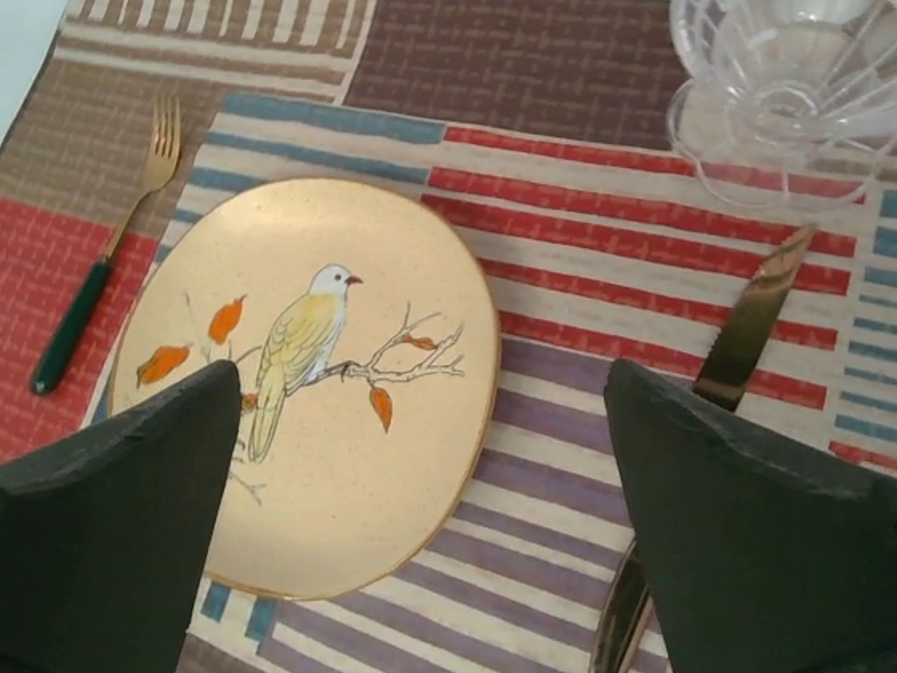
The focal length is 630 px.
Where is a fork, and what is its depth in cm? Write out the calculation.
Location: (165, 133)
Edges: (49, 394), (178, 106)
Apparent span = sqrt((178 - 49)^2 + (394 - 106)^2) = 316 px
Physical span ≈ 19.0 cm
Distance = focal length * physical span / apparent span = 630 * 19.0 / 316 = 37.9 cm
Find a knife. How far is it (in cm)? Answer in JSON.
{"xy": [721, 382], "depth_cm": 26.3}
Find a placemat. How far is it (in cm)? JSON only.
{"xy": [532, 93], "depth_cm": 33.0}
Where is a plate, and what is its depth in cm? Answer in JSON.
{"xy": [345, 297], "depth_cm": 31.5}
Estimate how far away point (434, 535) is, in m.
0.26
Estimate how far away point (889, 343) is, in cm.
25.2
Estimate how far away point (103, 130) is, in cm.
40.9
